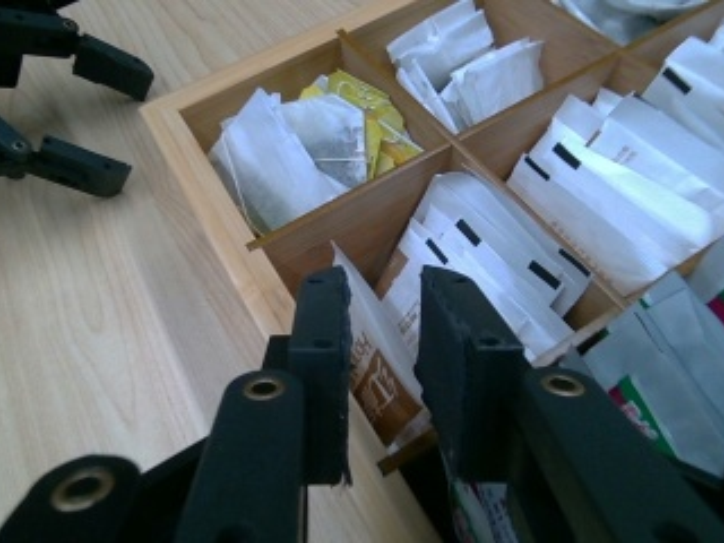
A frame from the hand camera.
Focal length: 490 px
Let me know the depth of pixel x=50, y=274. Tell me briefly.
22.9 centimetres, roughly.
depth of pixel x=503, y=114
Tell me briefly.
Roughly 15.9 centimetres.
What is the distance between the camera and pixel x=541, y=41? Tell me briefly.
Approximately 18.9 centimetres.
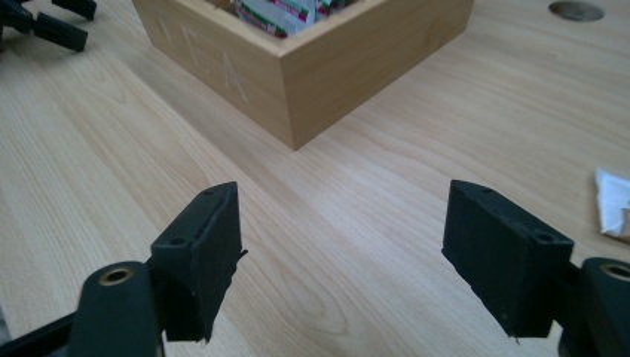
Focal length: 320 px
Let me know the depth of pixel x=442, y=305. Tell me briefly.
16.0 centimetres, roughly.
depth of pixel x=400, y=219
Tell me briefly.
Roughly 19.2 centimetres.
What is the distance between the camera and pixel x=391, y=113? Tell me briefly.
Approximately 24.9 centimetres.
